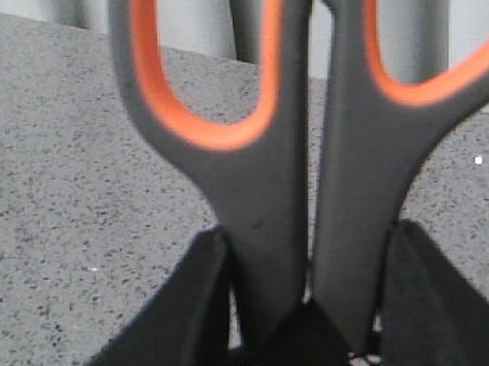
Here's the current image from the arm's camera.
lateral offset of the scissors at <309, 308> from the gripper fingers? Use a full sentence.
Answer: With respect to the gripper tips, the lateral displacement of the scissors at <309, 308> is 1 millimeter to the left.
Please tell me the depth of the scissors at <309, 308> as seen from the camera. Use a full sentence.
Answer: The distance from the camera to the scissors at <309, 308> is 105 millimeters.
